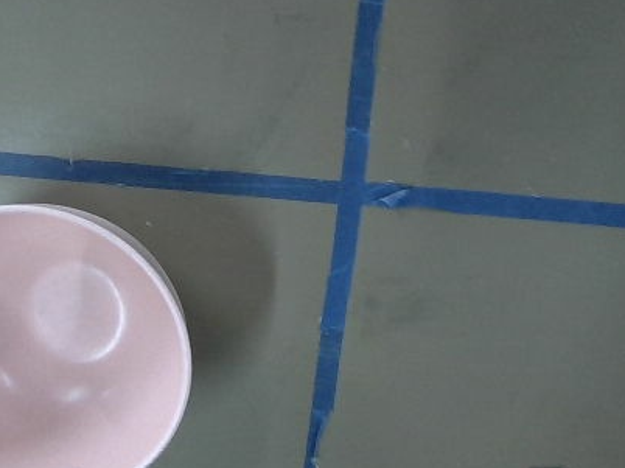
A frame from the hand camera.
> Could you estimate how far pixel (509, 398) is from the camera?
Approx. 32.8 cm
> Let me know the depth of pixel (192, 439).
Approx. 33.1 cm
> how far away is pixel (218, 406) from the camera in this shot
Approx. 32.6 cm
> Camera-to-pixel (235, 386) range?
Approx. 32.4 cm
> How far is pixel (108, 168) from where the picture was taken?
Approx. 29.6 cm
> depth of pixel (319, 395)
Approx. 32.6 cm
